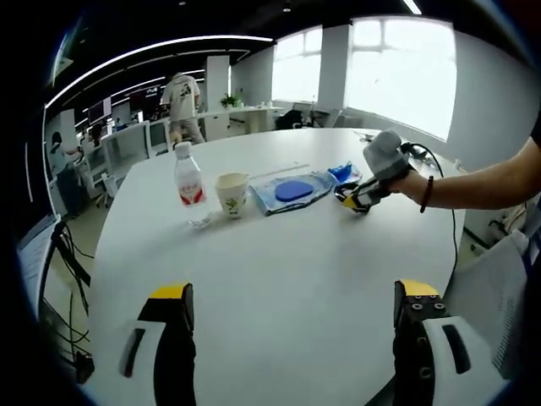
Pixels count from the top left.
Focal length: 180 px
Input: Is the small blue pouch near (341, 172) on the right-hand or left-hand side of the paper cup near (232, 193) in this picture?
Output: Right.
Input: Is the paper cup near (232, 193) narrow enough for gripper fingers that max out at 10 centimetres? True or false?
Output: True.
Input: The small blue pouch near (341, 172) stays put; to reach it, must the paper cup near (232, 193) move farther from the camera or closer to it?
Output: Farther.
